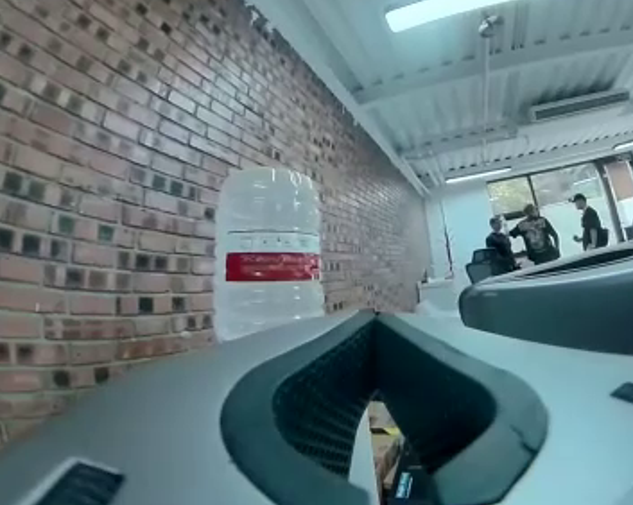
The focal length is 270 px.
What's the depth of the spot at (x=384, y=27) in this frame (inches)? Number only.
60.8

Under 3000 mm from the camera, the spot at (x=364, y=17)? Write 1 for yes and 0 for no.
1

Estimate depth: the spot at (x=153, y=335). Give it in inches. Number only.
30.4

